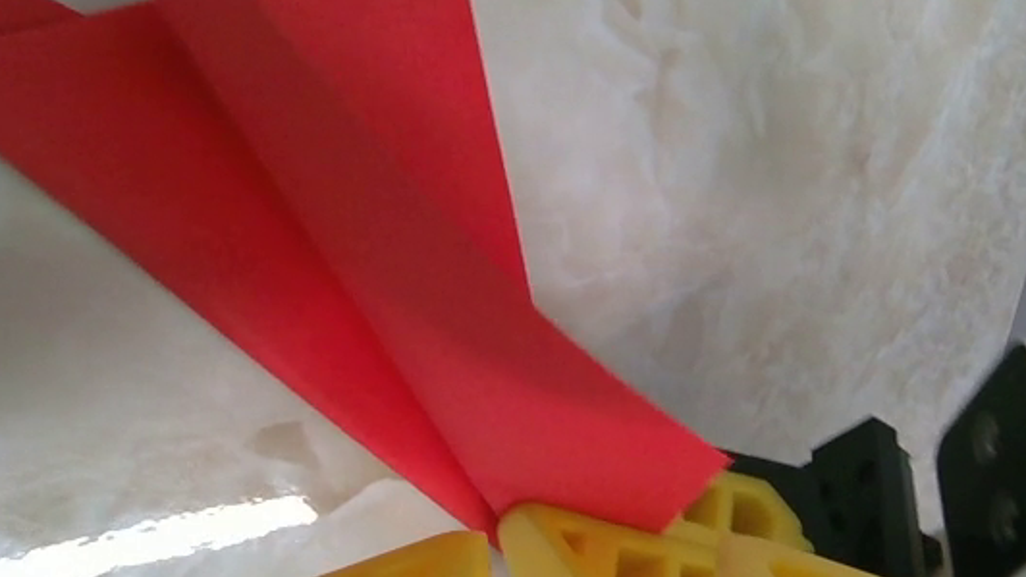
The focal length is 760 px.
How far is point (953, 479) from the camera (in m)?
0.151
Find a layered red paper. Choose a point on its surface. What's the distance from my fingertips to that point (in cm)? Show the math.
Where the fingertips would meet: pixel (605, 571), depth ≈ 9.4 cm
Layered red paper: pixel (274, 134), depth ≈ 10.9 cm
Ahead = object depth - fingertip depth = 10.9 - 9.4 = 1.5 cm
Right of the fingertips ≈ -4.7 cm
Down from the fingertips ≈ -5.7 cm
Straight-line distance = √(ahead² + right² + down²) = √(1.5² + (-4.7)² + (-5.7)²) = 7.5 cm
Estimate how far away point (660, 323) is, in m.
0.211
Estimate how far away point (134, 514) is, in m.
0.115
